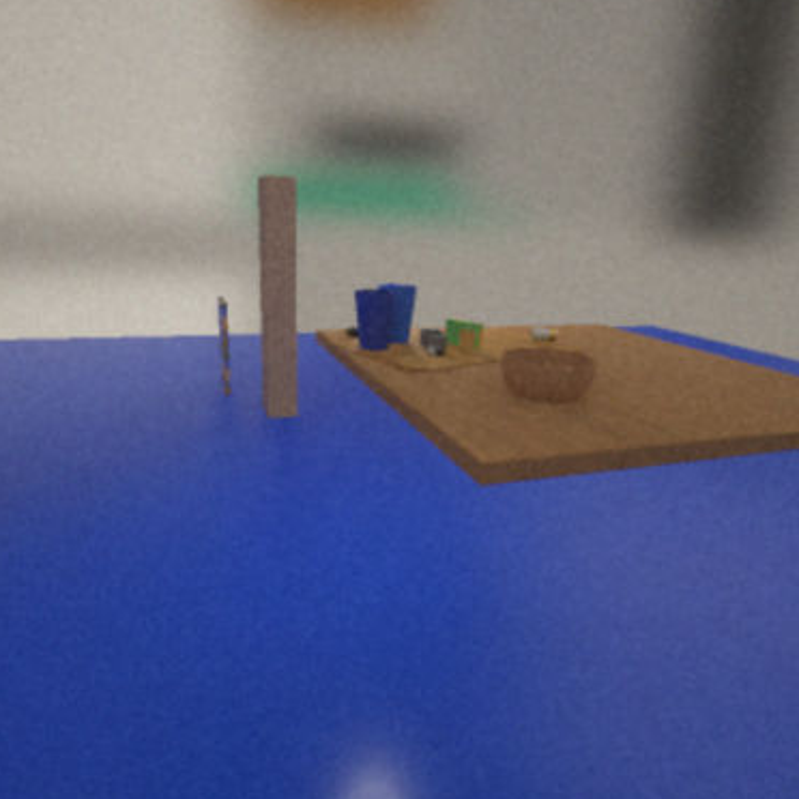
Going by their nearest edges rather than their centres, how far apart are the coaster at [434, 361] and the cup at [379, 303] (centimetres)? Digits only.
7.4
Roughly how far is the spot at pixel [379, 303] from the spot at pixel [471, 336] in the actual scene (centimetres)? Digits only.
20.0
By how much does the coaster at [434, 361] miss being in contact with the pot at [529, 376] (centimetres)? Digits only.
11.5
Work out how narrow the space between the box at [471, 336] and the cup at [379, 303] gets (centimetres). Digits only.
12.5
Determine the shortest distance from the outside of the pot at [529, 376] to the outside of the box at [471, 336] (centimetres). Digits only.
24.0
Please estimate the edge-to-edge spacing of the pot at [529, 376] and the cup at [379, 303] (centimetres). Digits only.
27.7
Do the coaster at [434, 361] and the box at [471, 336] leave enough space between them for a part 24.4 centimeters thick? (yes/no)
No.
